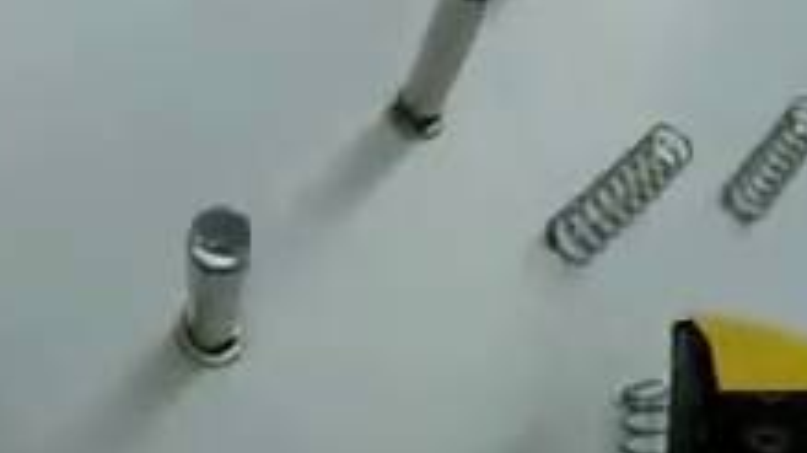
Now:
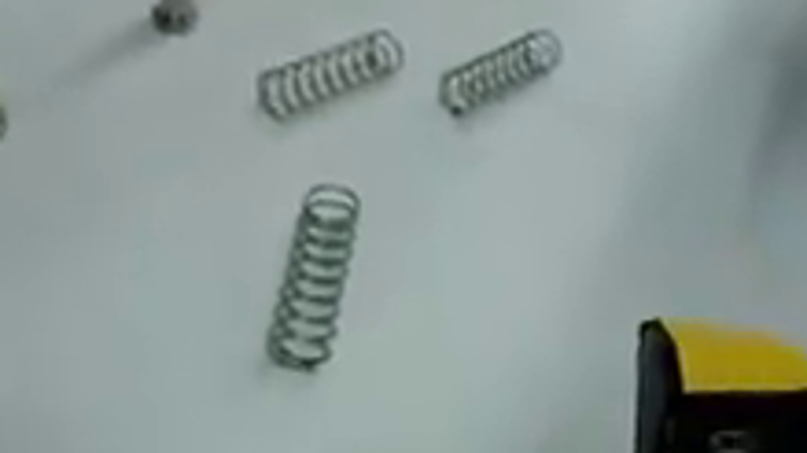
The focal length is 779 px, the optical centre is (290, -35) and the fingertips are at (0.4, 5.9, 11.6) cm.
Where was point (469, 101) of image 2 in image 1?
[757, 205]
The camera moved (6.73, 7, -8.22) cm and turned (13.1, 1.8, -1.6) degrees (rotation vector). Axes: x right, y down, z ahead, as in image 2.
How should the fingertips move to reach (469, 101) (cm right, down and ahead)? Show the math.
In image 1: (757, 205)
Lens distortion: too large to triangulate
Depth by eye ≈ 25.6 cm
Right of the camera ≈ 6.1 cm
Down from the camera ≈ 4.6 cm
Offset = (right, down, depth) − fingertips = (6.1, 4.6, 25.6) − (0.4, 5.9, 11.6) = (5.7, -1.3, 14.0) cm
If I closed now, would that point be between the fingertips? no
